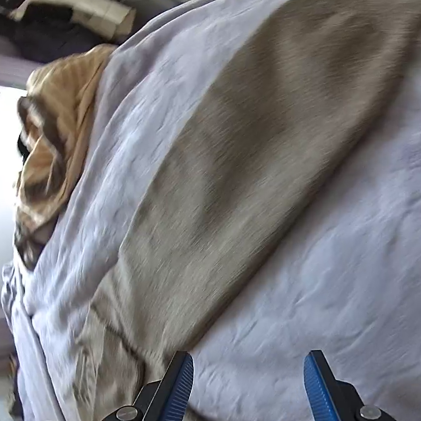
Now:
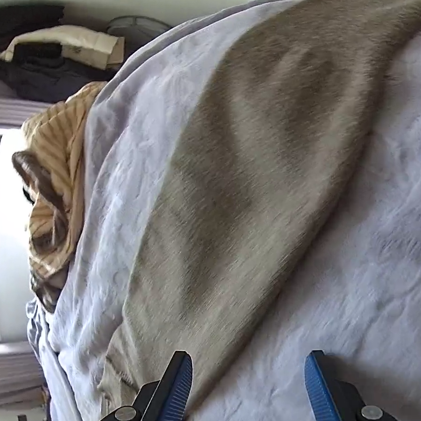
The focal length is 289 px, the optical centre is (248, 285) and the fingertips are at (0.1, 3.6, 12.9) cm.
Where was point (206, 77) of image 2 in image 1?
[257, 24]
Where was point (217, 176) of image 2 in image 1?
[256, 103]
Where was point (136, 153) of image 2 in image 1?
[164, 90]
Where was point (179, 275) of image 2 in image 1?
[199, 196]
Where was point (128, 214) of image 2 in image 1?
[145, 146]
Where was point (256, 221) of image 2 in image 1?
[290, 142]
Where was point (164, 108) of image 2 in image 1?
[204, 49]
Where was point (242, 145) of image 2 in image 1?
[285, 78]
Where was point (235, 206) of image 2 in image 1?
[271, 129]
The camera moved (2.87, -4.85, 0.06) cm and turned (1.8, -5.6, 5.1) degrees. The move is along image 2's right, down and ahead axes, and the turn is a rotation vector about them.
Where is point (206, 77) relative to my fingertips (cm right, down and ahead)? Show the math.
In image 1: (257, 24)
Lens distortion: large, but it mostly cancels out here
Corrected for the turn = (257, 24) rotated by (-1.8, 5.6, -5.1) degrees = (262, 38)
Shift in x = 262 − 206 = 56 px
Pixels from centre = 262 − 248 = 14 px
Depth = (focal length × move right − pixels from centre × move ahead) / shift = (289 × 2.87 − 14 × 0.06) / 56 = (829.43 − 0.84) / 56 = 828.59 / 56 = 14.8 cm
Right of the camera ≈ -2.6 cm
Down from the camera ≈ -13.3 cm
Offset = (right, down, depth) − fingertips = (-2.6, -13.3, 14.8) − (0.1, 3.6, 12.9) = (-2.7, -16.9, 1.9) cm
Between the fingers? no
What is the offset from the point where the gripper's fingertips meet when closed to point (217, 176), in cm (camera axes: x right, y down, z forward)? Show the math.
In image 1: (256, 103)
Lens distortion: too large to triangulate
Estimated depth ≈ 16.0 cm
Right of the camera ≈ -1.8 cm
Down from the camera ≈ -6.4 cm
Offset = (right, down, depth) − fingertips = (-1.8, -6.4, 16.0) − (0.1, 3.6, 12.9) = (-1.9, -10.0, 3.1) cm
Between the fingers? no
